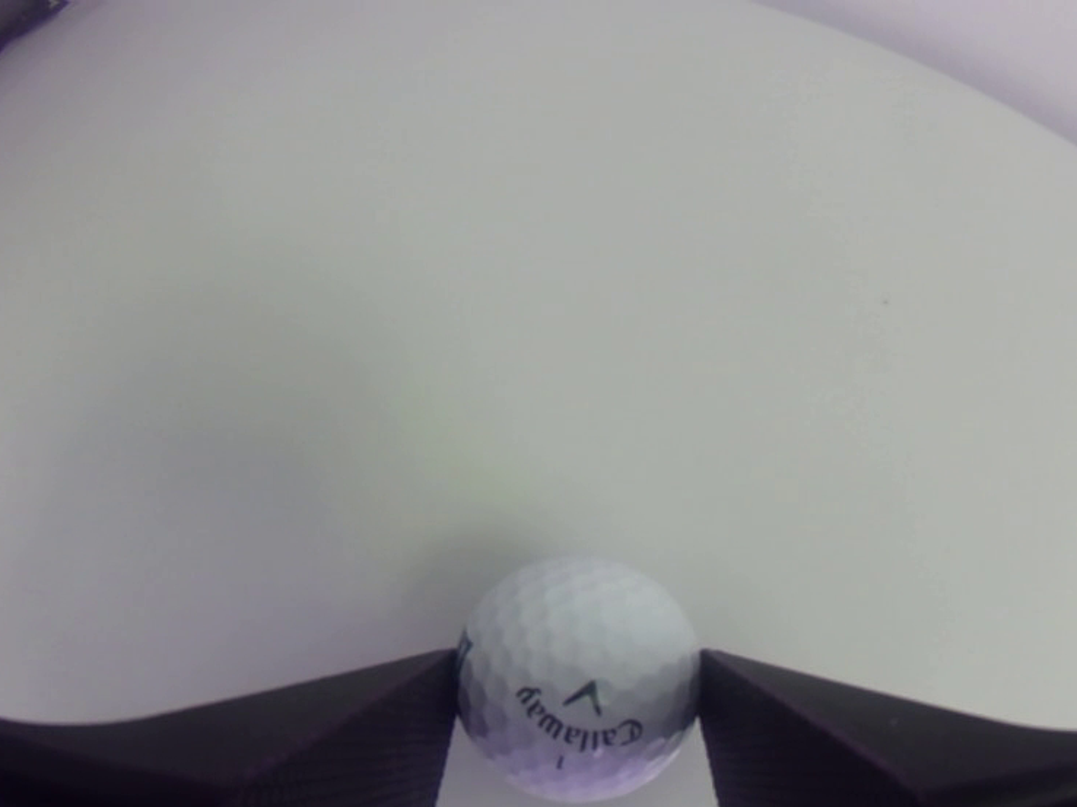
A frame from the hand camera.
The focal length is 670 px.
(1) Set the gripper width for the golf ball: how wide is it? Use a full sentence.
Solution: To grasp the golf ball, the gripper must open about 48 mm.
